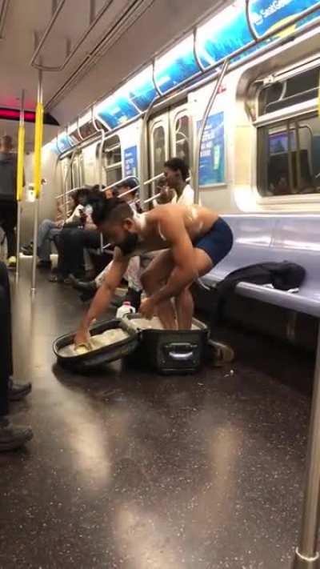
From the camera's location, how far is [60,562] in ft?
4.04

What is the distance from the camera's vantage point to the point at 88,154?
29.5ft

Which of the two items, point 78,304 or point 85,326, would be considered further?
point 78,304

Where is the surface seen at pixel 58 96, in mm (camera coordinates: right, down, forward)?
(-1343, -2476, 6480)

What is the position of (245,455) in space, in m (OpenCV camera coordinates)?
(0.32, 0.64, 1.83)

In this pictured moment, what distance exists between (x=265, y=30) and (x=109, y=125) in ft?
15.1

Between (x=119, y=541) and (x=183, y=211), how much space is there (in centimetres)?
198

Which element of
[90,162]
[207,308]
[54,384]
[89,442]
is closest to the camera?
[89,442]

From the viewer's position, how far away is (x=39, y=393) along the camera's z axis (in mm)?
2480

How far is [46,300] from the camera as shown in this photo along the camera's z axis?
516 cm

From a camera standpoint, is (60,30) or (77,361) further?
(60,30)

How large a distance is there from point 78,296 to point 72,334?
8.26ft

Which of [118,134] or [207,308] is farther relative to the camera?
[118,134]

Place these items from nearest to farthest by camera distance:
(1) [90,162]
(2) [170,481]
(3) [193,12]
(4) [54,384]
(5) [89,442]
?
(2) [170,481] < (5) [89,442] < (4) [54,384] < (3) [193,12] < (1) [90,162]

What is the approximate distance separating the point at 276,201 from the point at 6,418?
112 inches

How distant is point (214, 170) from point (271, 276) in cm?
186

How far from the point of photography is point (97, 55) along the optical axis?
463 cm

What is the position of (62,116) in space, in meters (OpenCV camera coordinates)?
(-1.51, -2.61, 7.65)

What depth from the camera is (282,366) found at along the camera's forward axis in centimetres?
299

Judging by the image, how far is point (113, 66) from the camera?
5215 mm

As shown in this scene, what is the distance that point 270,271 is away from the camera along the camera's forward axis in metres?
3.04

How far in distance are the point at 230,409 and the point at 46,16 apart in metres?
3.56

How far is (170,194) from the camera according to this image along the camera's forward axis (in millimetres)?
4570
